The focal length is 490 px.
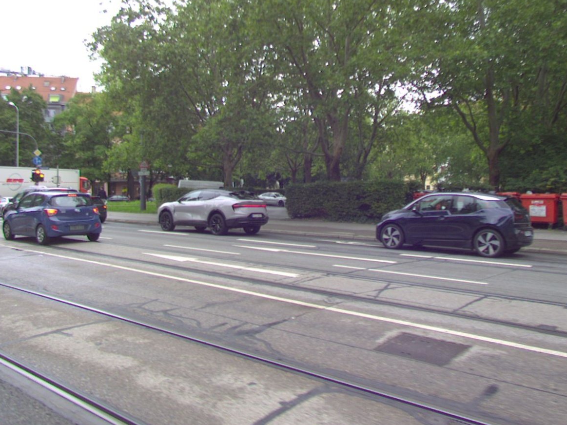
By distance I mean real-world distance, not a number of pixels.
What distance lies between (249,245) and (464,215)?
226 inches

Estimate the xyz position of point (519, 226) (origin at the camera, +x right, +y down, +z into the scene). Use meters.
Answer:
(5.46, 0.32, 11.35)

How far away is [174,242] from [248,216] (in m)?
3.18

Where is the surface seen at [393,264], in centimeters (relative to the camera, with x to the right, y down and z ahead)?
(221, 101, 989)

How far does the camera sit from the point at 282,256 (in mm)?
11307

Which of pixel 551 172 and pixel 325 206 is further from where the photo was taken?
pixel 325 206

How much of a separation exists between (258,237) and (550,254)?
29.4 ft

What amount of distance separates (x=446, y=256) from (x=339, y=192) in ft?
36.8

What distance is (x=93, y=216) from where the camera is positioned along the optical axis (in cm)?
1392

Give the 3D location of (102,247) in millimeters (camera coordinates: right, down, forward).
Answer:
(-4765, 894, 12782)

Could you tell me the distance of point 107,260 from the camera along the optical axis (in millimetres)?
10373

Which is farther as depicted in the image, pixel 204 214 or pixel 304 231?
pixel 304 231

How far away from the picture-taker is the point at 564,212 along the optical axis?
57.1ft

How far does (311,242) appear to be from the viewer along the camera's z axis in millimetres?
15434

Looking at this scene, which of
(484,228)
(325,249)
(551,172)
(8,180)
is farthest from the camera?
(8,180)

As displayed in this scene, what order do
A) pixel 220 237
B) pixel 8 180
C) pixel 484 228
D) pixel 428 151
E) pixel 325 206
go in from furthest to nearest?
1. pixel 428 151
2. pixel 8 180
3. pixel 325 206
4. pixel 220 237
5. pixel 484 228

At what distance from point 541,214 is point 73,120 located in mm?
69103

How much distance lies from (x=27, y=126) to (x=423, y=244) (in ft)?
214

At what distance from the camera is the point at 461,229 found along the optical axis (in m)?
12.2

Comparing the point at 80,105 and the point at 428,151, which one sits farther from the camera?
the point at 428,151

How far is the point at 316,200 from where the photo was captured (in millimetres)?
23236

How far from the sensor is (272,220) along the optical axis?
1749 cm

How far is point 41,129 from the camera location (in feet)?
220
